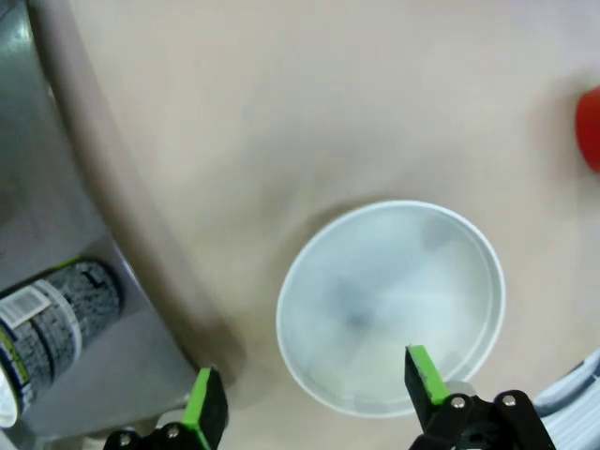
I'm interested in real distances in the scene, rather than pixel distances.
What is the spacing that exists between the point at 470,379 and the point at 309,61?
9.83 inches

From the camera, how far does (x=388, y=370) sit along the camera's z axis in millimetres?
200

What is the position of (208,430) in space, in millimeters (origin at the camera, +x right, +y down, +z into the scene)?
(-28, 65, 96)

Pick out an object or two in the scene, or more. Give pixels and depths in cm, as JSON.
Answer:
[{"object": "bowl", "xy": [389, 300], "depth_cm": 19.3}]

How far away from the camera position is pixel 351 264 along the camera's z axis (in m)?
0.185

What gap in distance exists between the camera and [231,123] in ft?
0.553

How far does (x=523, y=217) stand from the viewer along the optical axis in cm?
19.6

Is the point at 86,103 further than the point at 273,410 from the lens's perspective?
No

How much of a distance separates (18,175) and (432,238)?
0.253 metres

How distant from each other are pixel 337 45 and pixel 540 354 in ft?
0.951

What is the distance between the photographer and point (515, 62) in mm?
172

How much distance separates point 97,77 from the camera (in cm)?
15.5

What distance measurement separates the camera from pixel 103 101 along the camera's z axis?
15.8 centimetres

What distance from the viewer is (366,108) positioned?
17.3 cm

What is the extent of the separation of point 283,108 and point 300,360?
0.141m

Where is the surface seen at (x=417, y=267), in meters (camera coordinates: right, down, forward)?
(0.073, 0.021, 0.189)
